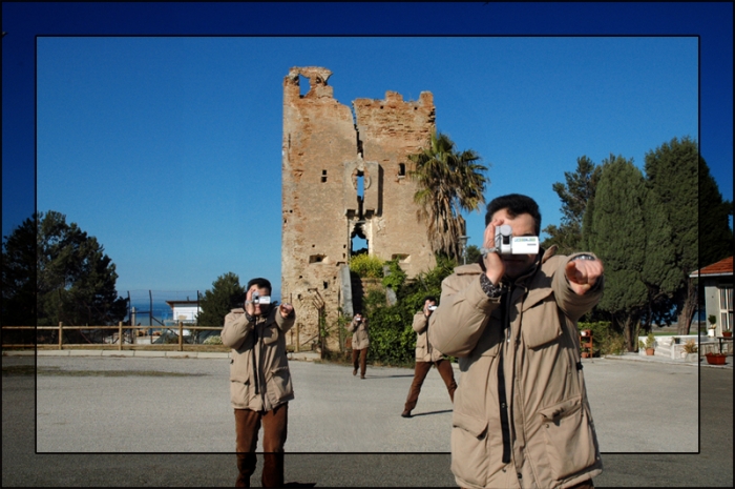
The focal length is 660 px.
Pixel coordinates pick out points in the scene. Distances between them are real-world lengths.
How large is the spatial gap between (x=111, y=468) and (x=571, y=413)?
194 inches

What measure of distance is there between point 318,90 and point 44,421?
929 inches

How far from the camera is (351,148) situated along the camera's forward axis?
30.5 metres

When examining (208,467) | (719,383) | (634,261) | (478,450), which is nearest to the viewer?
(478,450)

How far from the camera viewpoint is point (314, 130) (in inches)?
1195

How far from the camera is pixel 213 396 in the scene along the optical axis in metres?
11.0

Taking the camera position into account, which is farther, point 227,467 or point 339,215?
point 339,215

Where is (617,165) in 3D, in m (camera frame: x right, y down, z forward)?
(9.93, -3.12, 26.38)

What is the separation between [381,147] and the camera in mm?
30578

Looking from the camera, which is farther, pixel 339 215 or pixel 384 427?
pixel 339 215

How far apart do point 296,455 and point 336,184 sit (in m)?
24.0

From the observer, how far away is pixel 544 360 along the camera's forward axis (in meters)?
2.74

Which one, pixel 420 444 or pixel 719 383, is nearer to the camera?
pixel 420 444

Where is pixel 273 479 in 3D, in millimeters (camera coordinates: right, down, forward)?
(-738, 1838, 5219)

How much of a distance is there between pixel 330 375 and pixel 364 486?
10.0 metres

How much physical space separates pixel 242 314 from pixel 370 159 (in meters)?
25.4

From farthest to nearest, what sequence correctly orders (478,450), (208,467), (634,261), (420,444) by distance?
(634,261) > (420,444) > (208,467) > (478,450)

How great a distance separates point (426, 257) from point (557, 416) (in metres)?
26.3

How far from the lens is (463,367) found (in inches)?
114

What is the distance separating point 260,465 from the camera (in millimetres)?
6695

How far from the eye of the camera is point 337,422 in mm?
8703

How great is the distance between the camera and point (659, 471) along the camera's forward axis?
6.13m

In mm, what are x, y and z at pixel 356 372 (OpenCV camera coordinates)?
(-261, 3033, 15742)
